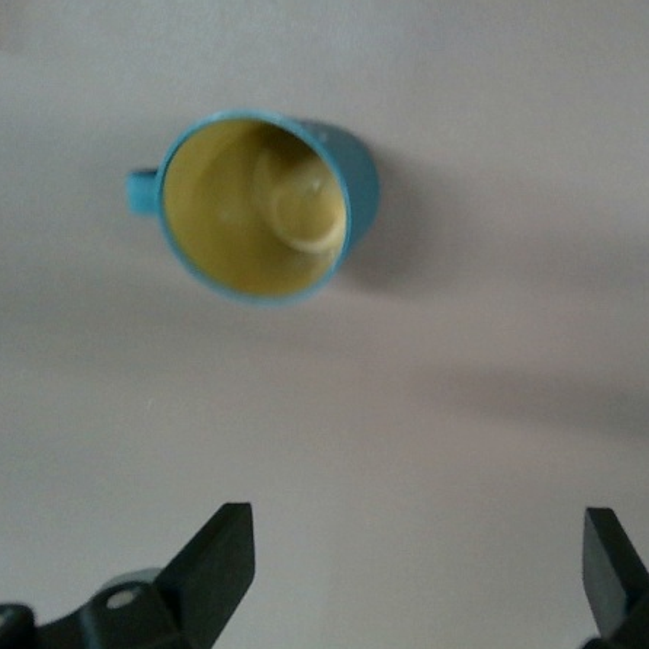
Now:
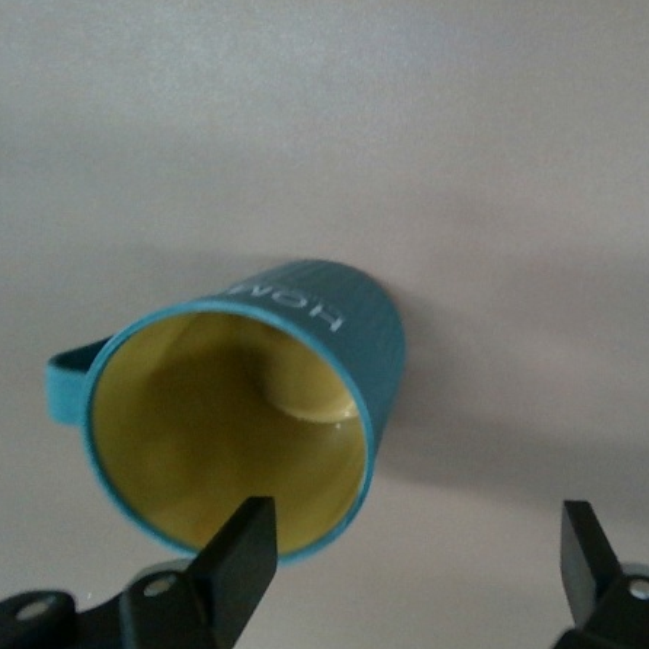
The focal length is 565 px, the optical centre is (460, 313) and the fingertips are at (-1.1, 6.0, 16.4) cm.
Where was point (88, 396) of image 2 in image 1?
[159, 183]
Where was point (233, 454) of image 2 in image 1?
[255, 250]
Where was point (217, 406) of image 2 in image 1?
[243, 217]
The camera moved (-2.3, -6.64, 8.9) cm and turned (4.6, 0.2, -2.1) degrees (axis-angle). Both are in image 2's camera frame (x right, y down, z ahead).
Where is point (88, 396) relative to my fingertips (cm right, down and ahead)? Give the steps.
In image 1: (159, 183)
Lens distortion: small
With the camera's turn undone = (159, 183) rotated by (-4.6, -0.2, 2.1) degrees = (165, 219)
Parallax in y = 219 − 396 = -177 px
Pixels from centre = 219 − 313 = -94 px
Depth = (focal length × move down − pixels from centre × move ahead) ÷ parallax = (565 × (-6.64) − (-94) × 8.9) ÷ (-177) = (-3751.6 − (-836.6)) ÷ (-177) = -2915 ÷ (-177) = 16.5 cm
Right of the camera ≈ -11.1 cm
Down from the camera ≈ 2.4 cm
Offset = (right, down, depth) − fingertips = (-11.1, 2.4, 16.5) − (-1.1, 6.0, 16.4) = (-10.0, -3.6, 0.1) cm
Between the fingers? no
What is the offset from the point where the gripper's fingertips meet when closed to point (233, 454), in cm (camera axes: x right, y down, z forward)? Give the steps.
In image 1: (255, 250)
Lens distortion: small
With the camera's turn undone = (255, 250) rotated by (-4.6, -0.2, 2.1) degrees = (256, 288)
Parallax in y = 288 − 454 = -166 px
Pixels from centre = 288 − 313 = -25 px
Depth = (focal length × move down − pixels from centre × move ahead) ÷ parallax = (565 × (-6.64) − (-25) × 8.9) ÷ (-166) = (-3751.6 − (-222.5)) ÷ (-166) = -3529.1 ÷ (-166) = 21.3 cm
Right of the camera = (x − centre x) × depth ÷ focal length = (233 − 460) × 21.3 ÷ 565 = -8.6 cm
Down from the camera = (y − centre y) × depth ÷ focal length = (454 − 313) × 21.3 ÷ 565 = 5.3 cm
Offset = (right, down, depth) − fingertips = (-8.6, 5.3, 21.3) − (-1.1, 6.0, 16.4) = (-7.5, -0.7, 4.9) cm
Between the fingers? no
